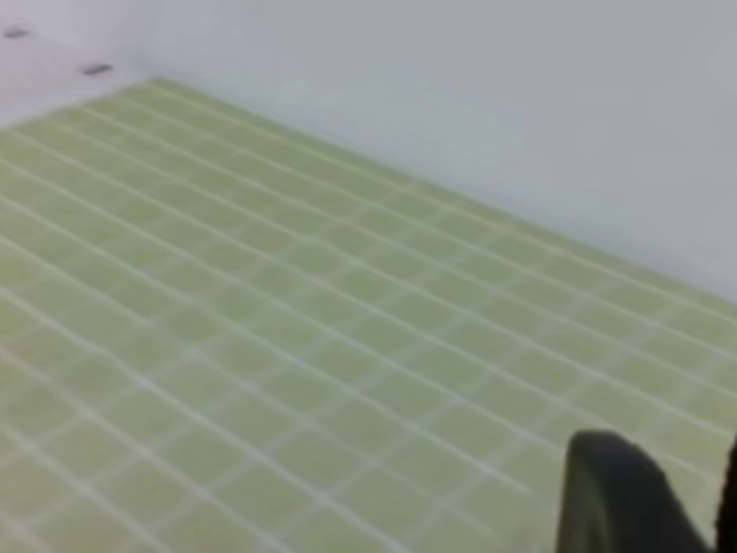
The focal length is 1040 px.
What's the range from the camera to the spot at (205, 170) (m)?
0.830 m.
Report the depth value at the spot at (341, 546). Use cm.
I'd say 50.0 cm.
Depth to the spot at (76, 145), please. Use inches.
It's roughly 33.6 in from the lens.
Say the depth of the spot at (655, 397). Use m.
Its depth is about 0.629 m.
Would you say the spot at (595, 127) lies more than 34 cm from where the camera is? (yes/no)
yes
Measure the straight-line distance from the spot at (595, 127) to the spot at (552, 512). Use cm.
Approximately 31.7 cm.
